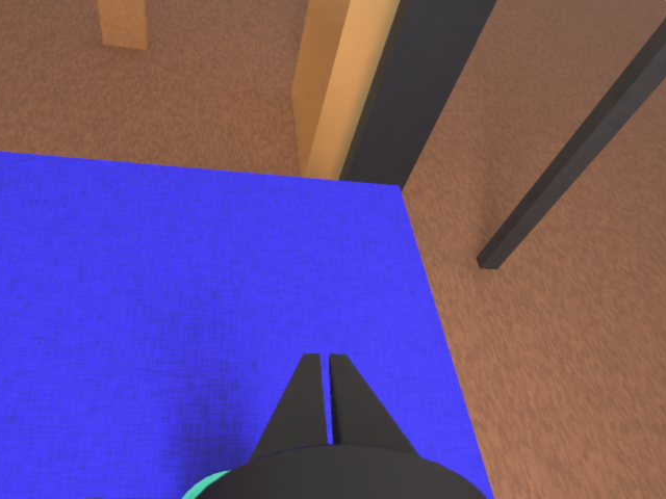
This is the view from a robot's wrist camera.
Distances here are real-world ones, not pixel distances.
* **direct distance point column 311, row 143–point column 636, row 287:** 1.48 metres
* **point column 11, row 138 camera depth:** 1.72 metres
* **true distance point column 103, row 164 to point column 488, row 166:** 2.05 metres
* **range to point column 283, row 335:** 0.55 metres
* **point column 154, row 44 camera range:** 2.36 metres
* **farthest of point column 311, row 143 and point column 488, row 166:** point column 488, row 166
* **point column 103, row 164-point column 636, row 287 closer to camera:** point column 103, row 164
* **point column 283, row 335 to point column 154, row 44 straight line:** 2.34 metres
